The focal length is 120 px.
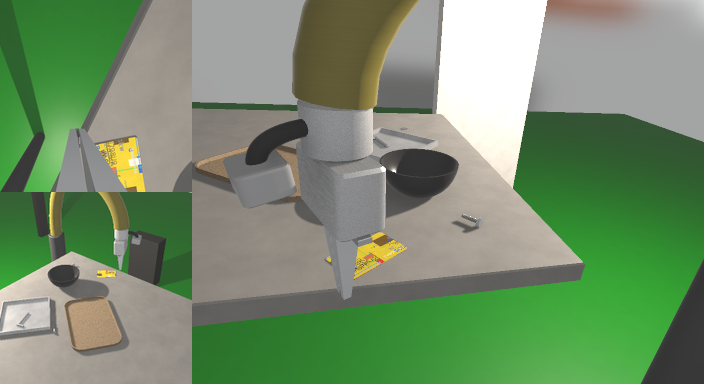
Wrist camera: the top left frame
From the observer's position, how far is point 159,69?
0.155 metres

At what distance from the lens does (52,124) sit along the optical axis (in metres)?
0.981

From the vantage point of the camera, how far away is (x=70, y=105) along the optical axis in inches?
39.27

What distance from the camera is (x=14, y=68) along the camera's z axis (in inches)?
33.81

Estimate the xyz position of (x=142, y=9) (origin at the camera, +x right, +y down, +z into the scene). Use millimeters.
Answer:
(48, -95, 153)

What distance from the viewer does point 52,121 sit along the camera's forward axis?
98.0 centimetres

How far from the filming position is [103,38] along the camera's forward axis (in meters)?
0.990

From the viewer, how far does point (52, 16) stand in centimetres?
88.2

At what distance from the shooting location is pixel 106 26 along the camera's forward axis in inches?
38.77

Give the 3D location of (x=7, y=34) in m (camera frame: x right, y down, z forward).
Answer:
(-0.669, -0.466, 0.820)

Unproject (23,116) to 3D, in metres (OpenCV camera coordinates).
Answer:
(-0.600, 0.167, 0.918)

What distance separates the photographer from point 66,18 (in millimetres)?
908
